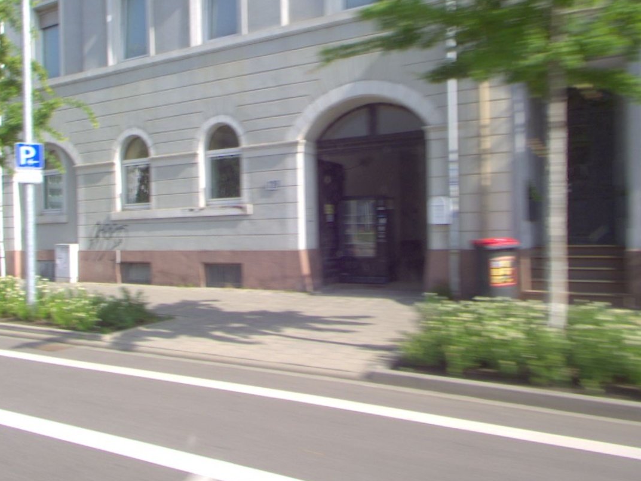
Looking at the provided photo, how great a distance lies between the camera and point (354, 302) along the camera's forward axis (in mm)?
10715

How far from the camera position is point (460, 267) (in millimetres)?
10412

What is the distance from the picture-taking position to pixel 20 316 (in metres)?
9.39

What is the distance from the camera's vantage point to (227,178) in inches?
768

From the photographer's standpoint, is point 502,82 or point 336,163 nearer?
point 502,82

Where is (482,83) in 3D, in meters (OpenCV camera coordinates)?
(1.64, -1.54, 6.10)

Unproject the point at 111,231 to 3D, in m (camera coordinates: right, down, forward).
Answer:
(-5.23, -0.21, 14.32)

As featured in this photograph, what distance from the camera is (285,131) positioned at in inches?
471

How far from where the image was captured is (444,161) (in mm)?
10538

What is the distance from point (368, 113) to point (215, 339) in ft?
19.1

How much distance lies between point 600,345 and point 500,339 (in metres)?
0.92

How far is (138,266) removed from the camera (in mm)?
14279

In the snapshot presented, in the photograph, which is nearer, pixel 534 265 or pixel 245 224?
pixel 534 265

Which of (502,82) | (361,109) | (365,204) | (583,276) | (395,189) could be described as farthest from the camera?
(395,189)

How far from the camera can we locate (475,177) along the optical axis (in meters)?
10.3

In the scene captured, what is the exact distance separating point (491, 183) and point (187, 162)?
668 cm

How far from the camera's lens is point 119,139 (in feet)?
46.4

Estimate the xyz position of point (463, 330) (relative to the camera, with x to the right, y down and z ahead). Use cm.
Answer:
(158, 95, 667)

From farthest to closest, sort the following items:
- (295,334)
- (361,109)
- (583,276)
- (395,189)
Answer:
(395,189)
(361,109)
(583,276)
(295,334)

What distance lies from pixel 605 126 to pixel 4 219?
15.2 m

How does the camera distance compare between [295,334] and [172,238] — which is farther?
[172,238]

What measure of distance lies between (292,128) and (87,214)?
6.29 m

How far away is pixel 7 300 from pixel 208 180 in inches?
190
